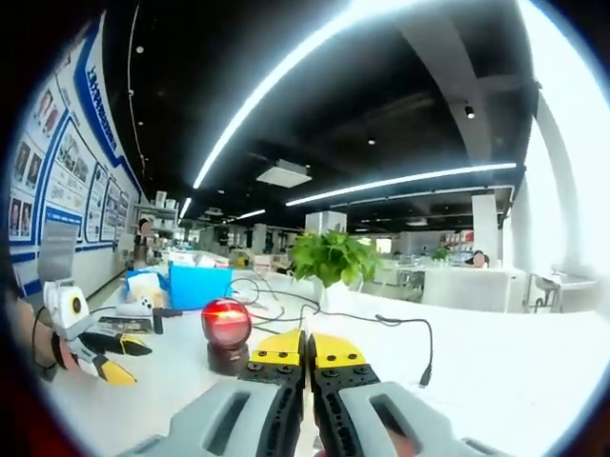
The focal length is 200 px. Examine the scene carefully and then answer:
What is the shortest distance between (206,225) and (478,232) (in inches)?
291.30

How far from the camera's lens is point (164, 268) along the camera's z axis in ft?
2.976

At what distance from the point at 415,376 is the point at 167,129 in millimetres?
4120

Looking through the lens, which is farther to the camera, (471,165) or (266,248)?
(266,248)

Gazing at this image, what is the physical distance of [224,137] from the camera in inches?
102.34

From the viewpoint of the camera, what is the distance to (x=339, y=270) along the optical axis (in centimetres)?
72.0

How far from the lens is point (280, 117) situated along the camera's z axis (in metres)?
2.538

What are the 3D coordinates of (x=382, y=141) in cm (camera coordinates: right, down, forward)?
(104.8, -149.8, 287.0)

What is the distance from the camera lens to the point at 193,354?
11.81 inches

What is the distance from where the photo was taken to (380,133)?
106.00 inches

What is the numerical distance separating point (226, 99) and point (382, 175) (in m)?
3.248

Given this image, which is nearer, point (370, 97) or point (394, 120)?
point (370, 97)

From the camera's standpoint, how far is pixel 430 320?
1.885 feet

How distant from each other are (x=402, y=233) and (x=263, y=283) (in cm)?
463.1

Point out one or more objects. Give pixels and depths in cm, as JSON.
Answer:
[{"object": "potted plant", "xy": [332, 259], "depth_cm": 72.8}, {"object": "scanner", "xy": [227, 332], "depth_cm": 28.5}]

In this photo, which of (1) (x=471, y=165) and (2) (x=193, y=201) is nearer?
(1) (x=471, y=165)

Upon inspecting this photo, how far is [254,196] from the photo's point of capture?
5306mm

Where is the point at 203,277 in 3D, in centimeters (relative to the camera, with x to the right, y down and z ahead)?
(-36.8, 13.8, 57.0)
